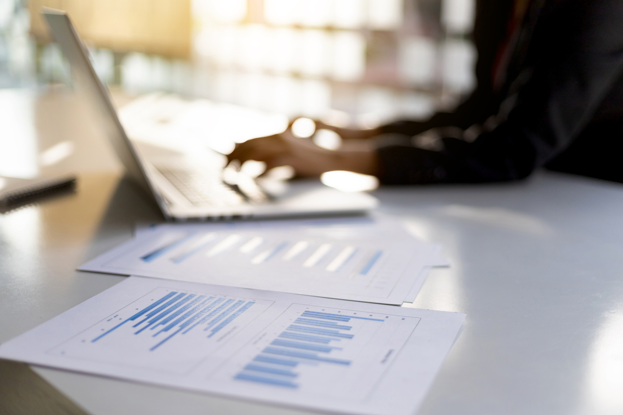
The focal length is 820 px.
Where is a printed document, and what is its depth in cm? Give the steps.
Location: (281, 257)
Opposite edges: (84, 265), (440, 260)
Apparent span = √((440 - 84)² + (265 - 260)²) = 356 px
Real span ≈ 27.4 cm
Distance = focal length · real span / apparent span = 820 · 27.4 / 356 = 63.1 cm
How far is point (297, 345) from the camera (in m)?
0.50
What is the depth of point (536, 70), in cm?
84.8
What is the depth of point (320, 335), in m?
0.51
